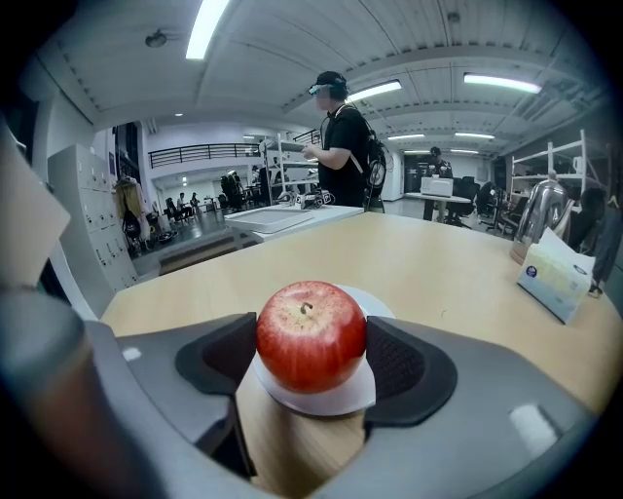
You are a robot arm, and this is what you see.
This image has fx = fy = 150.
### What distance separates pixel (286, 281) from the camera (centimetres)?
Roughly 24.5 cm from the viewpoint.

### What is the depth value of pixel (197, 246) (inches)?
Around 83.2 in.

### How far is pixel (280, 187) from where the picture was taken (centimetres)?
Depth: 322.8 cm.

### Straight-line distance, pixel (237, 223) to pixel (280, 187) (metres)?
Best guess: 2.932 m.

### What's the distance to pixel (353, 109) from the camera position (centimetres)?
Around 68.7 cm.

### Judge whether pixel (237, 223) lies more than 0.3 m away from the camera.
yes

